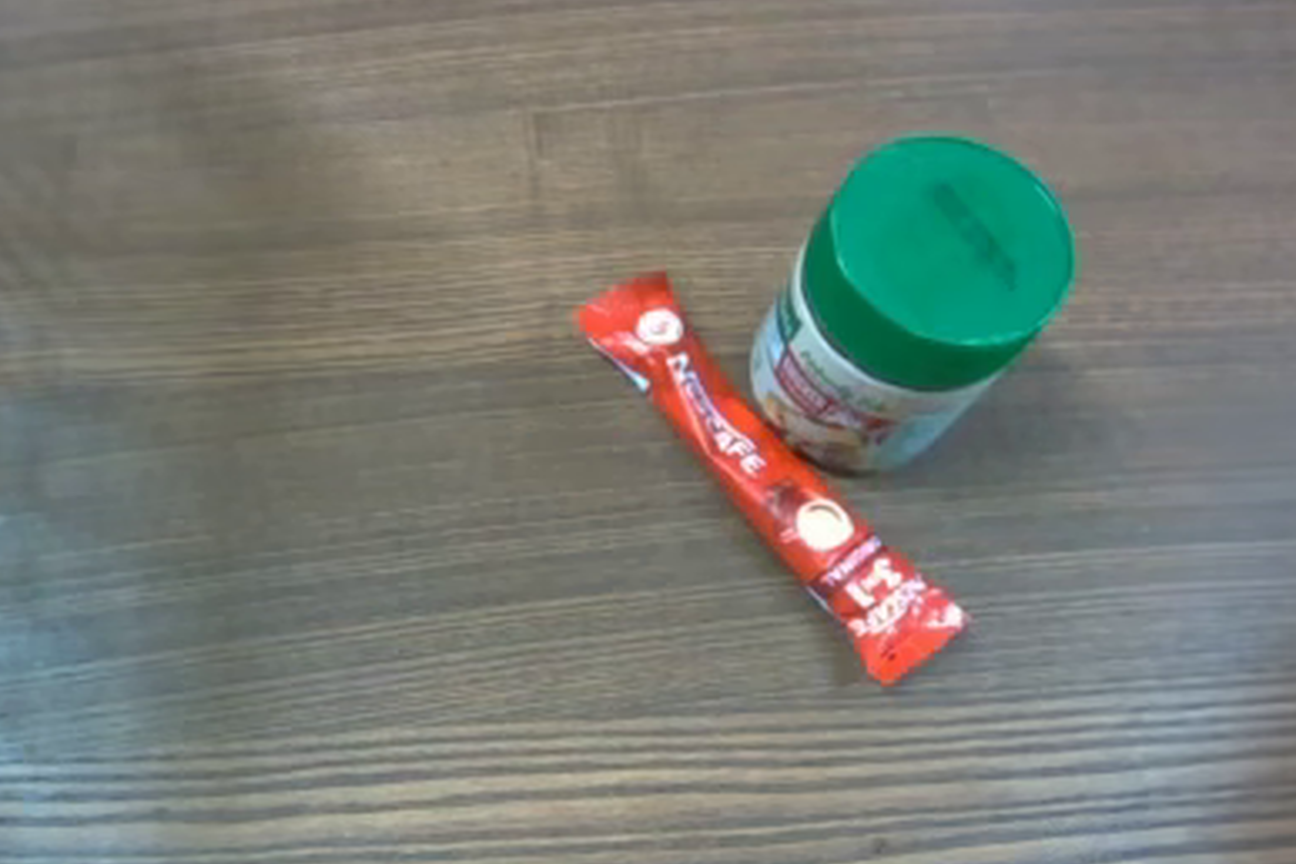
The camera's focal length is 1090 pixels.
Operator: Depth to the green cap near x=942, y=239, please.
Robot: 283 mm
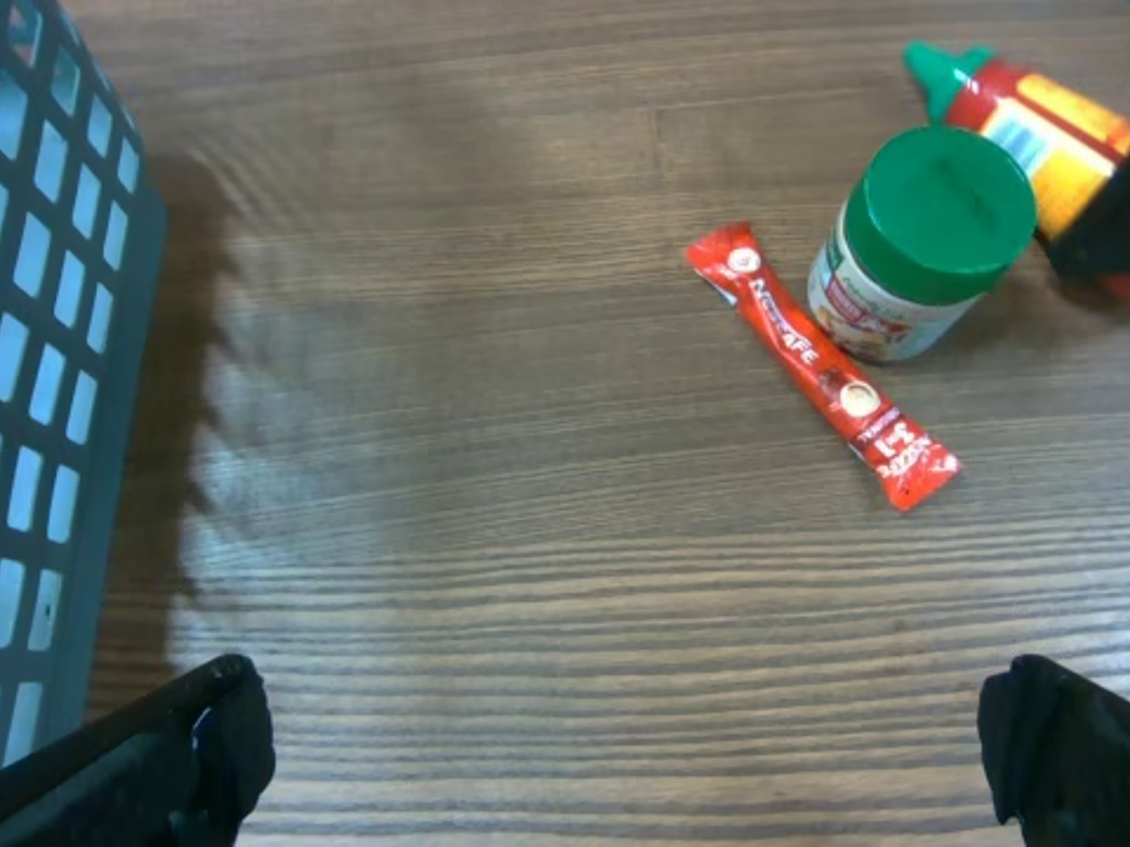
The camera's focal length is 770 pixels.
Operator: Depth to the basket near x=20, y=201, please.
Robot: 241 mm
